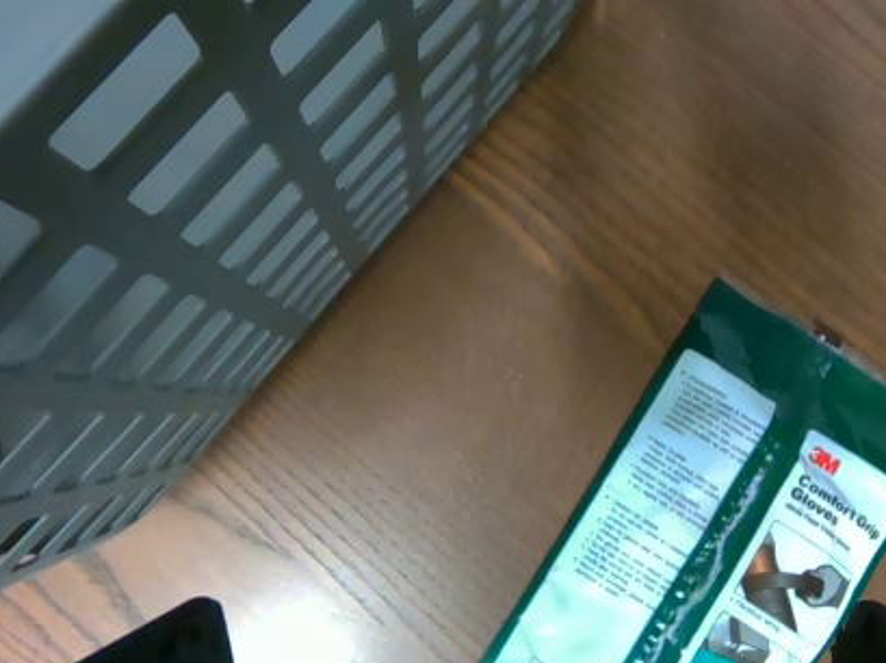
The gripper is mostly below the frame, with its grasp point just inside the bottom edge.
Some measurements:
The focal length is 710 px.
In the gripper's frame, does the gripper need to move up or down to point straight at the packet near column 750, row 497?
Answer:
down
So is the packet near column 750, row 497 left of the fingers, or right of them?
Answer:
right
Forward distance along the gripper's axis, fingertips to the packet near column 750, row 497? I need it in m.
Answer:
approx. 0.202m
